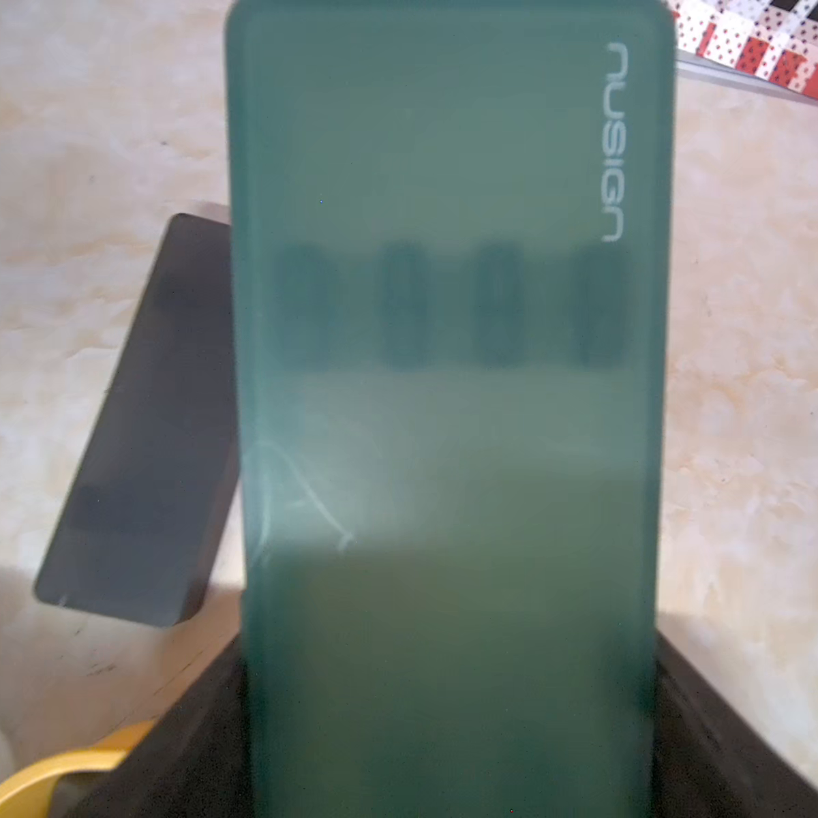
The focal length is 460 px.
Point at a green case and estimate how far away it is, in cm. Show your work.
Location: (452, 140)
Edges: (239, 409), (662, 409)
Span in pixels = 662 − 239 = 423 px
Real span ≈ 7.4 cm
Depth = focal length × real span ÷ span in pixels = 460 × 7.4 ÷ 423 = 8.0 cm
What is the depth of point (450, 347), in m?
0.078
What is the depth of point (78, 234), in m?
0.281
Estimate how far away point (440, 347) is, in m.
0.078
